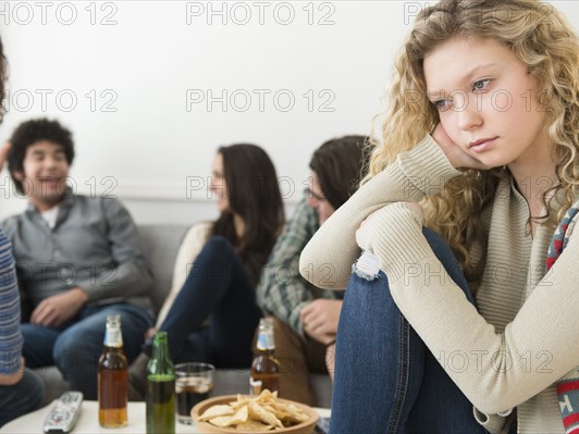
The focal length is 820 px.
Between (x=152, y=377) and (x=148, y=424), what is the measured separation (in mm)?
91

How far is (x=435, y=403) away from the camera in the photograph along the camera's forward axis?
3.97 ft

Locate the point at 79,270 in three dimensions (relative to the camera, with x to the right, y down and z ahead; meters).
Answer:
(-0.72, 0.18, 2.81)

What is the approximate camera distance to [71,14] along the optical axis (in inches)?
125

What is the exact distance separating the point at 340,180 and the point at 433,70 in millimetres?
996

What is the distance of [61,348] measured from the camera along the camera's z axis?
2407mm

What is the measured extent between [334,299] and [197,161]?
1056 millimetres

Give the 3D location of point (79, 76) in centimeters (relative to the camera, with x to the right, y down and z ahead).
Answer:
(-81, -54, 318)

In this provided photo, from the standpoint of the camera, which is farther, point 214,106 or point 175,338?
point 214,106

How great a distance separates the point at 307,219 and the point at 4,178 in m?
1.46

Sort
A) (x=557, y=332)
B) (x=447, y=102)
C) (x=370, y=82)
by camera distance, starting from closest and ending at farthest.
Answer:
(x=557, y=332) → (x=447, y=102) → (x=370, y=82)

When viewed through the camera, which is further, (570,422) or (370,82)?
(370,82)

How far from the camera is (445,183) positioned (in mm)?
1433

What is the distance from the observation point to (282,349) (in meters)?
2.24

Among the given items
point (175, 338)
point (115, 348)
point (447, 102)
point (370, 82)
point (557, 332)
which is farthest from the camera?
point (370, 82)

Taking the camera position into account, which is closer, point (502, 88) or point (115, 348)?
point (502, 88)

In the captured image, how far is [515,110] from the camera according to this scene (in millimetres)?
1205

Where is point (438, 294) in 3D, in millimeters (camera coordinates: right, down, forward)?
(204, 106, 1122)

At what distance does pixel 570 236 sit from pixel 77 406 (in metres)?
1.08

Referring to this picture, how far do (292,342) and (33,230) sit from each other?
1101mm

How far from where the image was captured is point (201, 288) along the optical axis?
7.47 feet

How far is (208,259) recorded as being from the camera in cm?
233

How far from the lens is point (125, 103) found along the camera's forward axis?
3.14m
